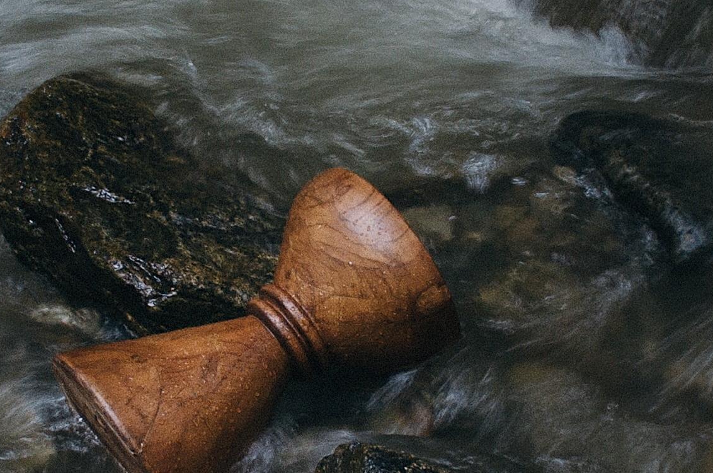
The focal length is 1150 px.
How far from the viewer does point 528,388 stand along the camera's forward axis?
3.08 metres

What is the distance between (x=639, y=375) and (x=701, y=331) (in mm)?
223

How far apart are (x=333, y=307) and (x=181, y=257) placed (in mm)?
541

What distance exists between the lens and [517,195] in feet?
11.7

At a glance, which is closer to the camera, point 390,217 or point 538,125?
point 390,217

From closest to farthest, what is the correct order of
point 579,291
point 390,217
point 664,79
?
point 390,217, point 579,291, point 664,79

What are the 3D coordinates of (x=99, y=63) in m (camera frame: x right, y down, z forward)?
(-0.92, -0.62, 4.15)

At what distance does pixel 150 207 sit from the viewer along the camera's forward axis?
3.21 m

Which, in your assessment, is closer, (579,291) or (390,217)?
(390,217)

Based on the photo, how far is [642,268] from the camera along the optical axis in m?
3.36

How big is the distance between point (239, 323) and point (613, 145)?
143 cm

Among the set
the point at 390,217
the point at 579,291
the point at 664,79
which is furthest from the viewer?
the point at 664,79

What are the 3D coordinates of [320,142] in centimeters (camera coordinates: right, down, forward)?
(-12, -30, 382)

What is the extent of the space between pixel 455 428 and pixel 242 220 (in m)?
0.86

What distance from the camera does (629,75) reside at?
162 inches

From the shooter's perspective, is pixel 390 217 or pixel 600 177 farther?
pixel 600 177

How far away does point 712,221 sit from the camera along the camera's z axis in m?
3.43

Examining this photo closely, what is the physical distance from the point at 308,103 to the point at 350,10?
0.72m

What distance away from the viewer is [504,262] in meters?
3.38

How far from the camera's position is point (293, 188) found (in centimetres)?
366

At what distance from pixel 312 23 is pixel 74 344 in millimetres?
1805

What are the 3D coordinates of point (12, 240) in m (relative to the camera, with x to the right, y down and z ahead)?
(-1.02, 0.01, 3.34)

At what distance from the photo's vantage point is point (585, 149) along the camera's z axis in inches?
145
